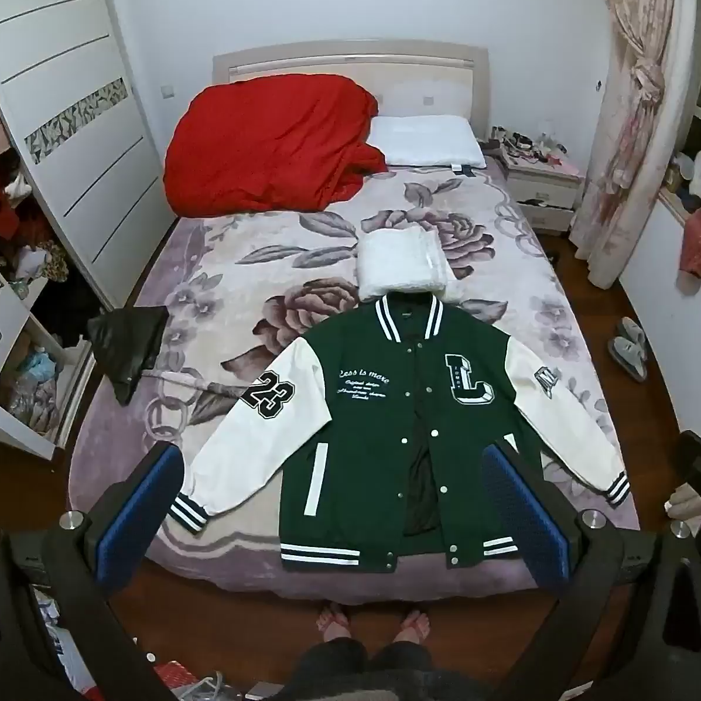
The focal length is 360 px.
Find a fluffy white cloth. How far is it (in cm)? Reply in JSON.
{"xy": [408, 260], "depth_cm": 86.9}
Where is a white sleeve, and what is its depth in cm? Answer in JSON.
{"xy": [281, 409], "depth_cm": 75.3}
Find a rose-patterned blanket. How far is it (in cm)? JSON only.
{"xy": [242, 284], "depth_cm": 99.9}
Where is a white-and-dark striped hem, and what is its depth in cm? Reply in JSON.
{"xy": [187, 512], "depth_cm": 62.9}
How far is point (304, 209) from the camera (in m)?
1.188
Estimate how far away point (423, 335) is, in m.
0.840
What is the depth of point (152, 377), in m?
0.851
